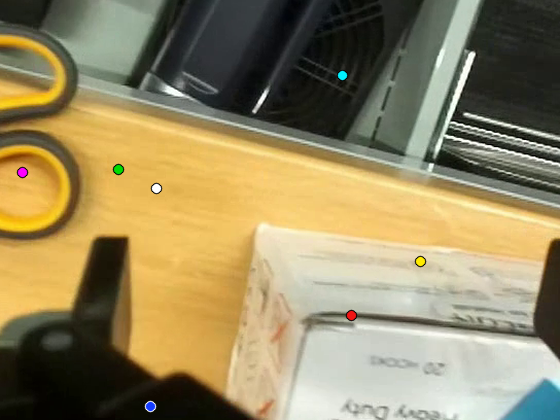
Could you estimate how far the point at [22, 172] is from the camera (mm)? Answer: 281
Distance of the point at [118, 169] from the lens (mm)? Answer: 290
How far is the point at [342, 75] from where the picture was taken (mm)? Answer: 433
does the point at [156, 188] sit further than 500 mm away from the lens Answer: no
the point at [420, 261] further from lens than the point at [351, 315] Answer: yes
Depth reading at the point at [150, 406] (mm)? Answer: 89
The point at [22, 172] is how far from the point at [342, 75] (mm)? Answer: 210
